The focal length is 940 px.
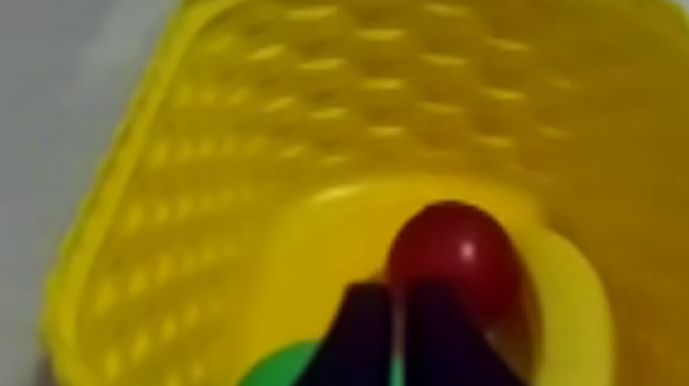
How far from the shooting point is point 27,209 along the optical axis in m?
0.43

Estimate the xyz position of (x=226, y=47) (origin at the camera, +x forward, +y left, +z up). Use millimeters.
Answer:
(342, 43, 53)

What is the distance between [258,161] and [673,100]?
16.2 centimetres

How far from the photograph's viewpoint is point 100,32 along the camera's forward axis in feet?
1.77

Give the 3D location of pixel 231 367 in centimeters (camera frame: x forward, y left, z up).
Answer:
(33.8, 4.1, -6.4)

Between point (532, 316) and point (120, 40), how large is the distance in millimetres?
307

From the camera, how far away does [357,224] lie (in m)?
0.39

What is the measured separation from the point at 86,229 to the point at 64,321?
0.04m

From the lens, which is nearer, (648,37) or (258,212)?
(648,37)

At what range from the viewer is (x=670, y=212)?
0.31m

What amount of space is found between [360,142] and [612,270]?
121mm

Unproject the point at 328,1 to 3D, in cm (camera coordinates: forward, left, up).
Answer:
(35.5, 0.6, 7.3)

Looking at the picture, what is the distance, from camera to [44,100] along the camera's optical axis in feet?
1.61

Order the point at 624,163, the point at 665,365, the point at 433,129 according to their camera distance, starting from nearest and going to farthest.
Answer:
the point at 665,365, the point at 624,163, the point at 433,129

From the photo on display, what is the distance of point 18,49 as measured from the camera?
536 mm

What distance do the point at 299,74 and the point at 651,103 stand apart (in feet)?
0.45

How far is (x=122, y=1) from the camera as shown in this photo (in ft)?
1.86

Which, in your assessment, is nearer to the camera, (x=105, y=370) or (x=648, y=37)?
(x=105, y=370)

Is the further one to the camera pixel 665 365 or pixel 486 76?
pixel 486 76

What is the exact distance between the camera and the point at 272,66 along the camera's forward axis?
362 mm

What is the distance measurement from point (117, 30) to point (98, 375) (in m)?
0.34

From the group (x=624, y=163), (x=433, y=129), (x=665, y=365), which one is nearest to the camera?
(x=665, y=365)

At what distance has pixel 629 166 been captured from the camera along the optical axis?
0.34 meters
